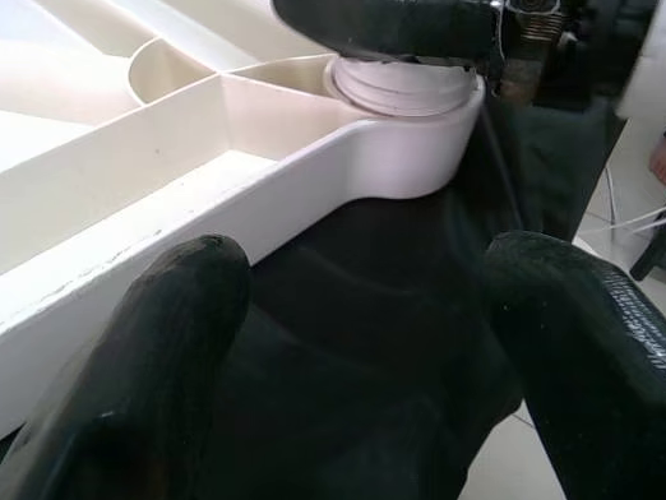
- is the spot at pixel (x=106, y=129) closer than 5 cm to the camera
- no
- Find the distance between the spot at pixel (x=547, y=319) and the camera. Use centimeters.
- 7.1 cm
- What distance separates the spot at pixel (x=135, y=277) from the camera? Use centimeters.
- 8.7 cm
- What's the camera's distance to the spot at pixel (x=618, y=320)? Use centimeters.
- 6.4 cm
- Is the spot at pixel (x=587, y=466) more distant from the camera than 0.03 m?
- yes
